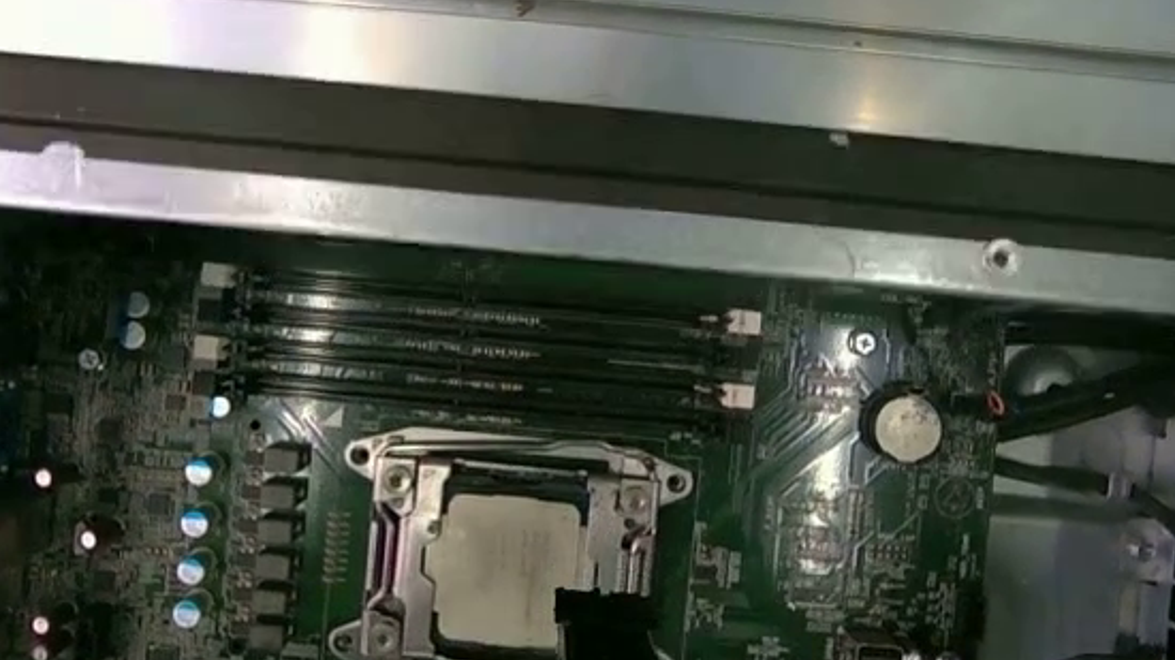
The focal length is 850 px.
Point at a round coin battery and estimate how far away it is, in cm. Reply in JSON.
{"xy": [909, 426], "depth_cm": 25.1}
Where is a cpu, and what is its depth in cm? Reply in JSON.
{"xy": [496, 579], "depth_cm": 24.7}
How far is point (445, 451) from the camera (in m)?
0.253
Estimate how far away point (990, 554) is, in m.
0.272
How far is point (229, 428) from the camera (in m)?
0.255
